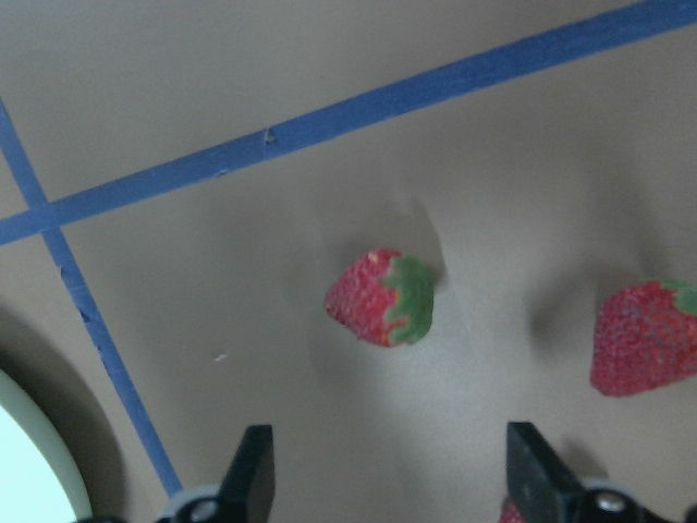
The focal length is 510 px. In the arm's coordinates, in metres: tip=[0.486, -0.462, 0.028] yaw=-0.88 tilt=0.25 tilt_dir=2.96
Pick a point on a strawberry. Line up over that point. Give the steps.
Strawberry: pixel (381, 296)
Spot straight below the gripper: (400, 388)
Offset right in the image ≈ -0.004 m
Offset up in the image ≈ 0.044 m
Image right, in the arm's axes = (cos(yaw), sin(yaw)) = (cos(-0.88), sin(-0.88)) = (0.637, -0.771)
Image up, in the arm's axes = (-sin(yaw), cos(yaw)) = (0.771, 0.637)
Move = offset right × image right + offset up × image up = -0.004 × (0.637, -0.771) + 0.044 × (0.771, 0.637) = (0.031, 0.031) m
Goal = tip + move = (0.486, -0.462) + (0.031, 0.031) = (0.517, -0.431) m
Distance to move = √(0.031² + 0.031²) = 0.044 m
Already lined up (within 0.02 m)? 0.044 ≥ 0.02, so no
